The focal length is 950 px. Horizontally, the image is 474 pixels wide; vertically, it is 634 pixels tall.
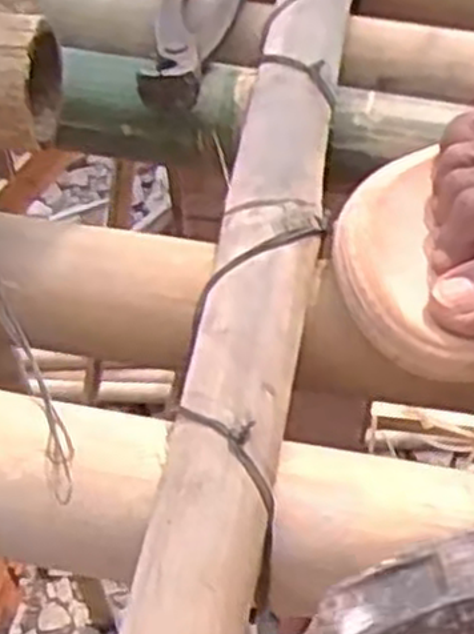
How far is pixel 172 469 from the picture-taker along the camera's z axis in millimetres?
317

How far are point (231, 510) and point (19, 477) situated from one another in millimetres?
78

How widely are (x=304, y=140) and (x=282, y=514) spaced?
0.172 metres

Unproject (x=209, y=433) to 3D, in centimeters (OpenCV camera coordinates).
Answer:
(-0.9, 3.9, 31.8)

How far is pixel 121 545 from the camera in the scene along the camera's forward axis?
1.055 feet

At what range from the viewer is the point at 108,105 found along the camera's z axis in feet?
1.494

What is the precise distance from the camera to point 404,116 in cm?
44.4

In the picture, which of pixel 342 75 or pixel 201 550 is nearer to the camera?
pixel 201 550

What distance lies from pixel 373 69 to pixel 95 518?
271mm

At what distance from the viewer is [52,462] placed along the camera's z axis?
0.323 m

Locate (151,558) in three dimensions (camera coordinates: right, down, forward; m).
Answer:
(-0.027, 0.076, 0.298)

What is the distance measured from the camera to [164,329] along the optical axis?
0.378m

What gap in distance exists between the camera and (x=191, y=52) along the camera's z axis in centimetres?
43.6

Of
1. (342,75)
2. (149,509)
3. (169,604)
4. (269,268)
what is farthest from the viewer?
(342,75)

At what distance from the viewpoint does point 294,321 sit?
35.4 cm

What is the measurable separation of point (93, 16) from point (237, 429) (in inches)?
10.81

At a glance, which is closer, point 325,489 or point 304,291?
point 325,489

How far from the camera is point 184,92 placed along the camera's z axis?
0.430 meters

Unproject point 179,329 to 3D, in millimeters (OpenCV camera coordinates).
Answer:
(-23, 5, 376)

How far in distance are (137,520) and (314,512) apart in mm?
60

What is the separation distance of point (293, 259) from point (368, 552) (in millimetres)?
118

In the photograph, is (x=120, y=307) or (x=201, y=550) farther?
(x=120, y=307)

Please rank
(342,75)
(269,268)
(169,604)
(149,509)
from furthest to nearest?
(342,75), (269,268), (149,509), (169,604)
